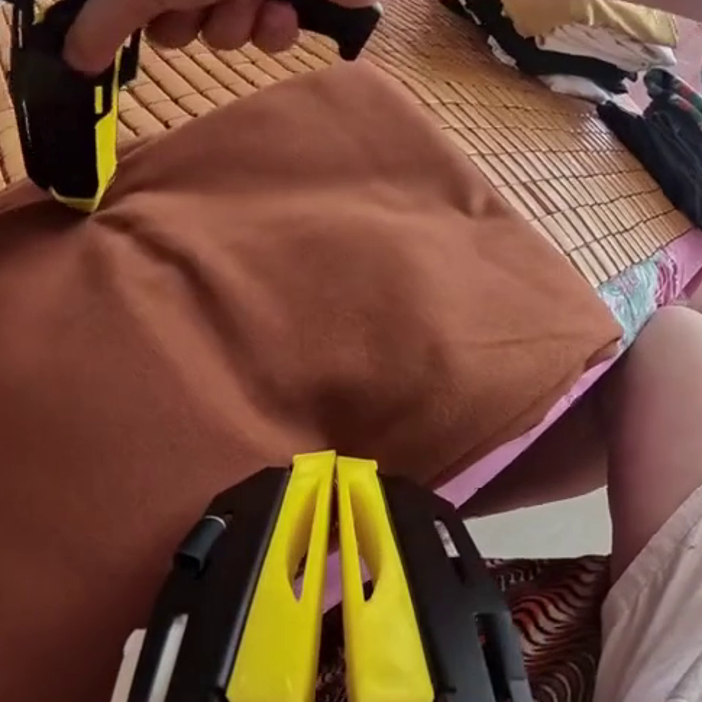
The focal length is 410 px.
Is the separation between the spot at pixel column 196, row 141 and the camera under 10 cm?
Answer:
no
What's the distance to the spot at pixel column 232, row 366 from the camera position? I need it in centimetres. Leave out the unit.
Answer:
21.1
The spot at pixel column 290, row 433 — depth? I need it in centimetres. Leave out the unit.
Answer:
20.7
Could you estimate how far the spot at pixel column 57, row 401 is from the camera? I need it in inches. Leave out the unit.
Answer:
6.8
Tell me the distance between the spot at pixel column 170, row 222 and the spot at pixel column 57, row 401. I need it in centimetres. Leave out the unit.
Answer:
12.7
